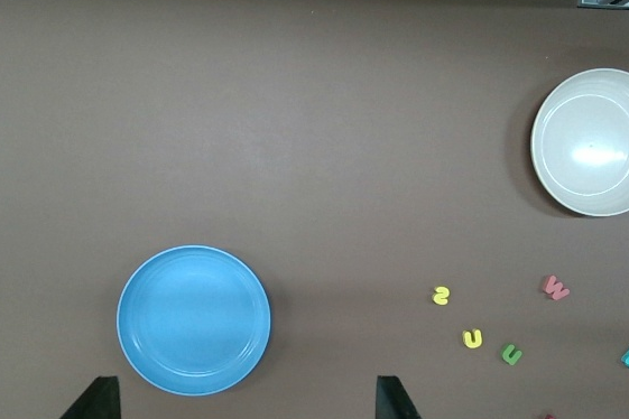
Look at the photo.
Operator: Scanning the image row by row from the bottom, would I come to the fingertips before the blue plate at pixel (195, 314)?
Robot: yes
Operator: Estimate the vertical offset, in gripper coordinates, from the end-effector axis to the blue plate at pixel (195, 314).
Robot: down: 9.9 cm
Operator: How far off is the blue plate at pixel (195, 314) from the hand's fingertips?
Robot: 43.3 cm
